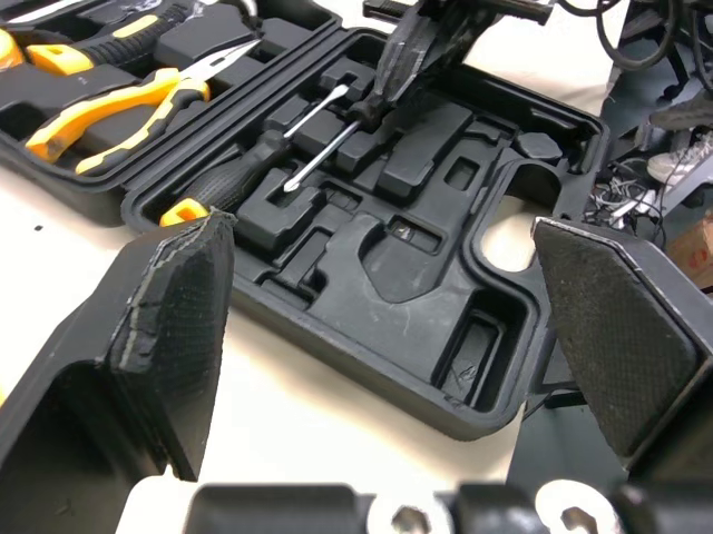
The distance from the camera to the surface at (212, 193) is 0.212 m.
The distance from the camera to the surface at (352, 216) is 0.226 m.
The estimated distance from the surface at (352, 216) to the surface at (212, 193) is 0.070 m.
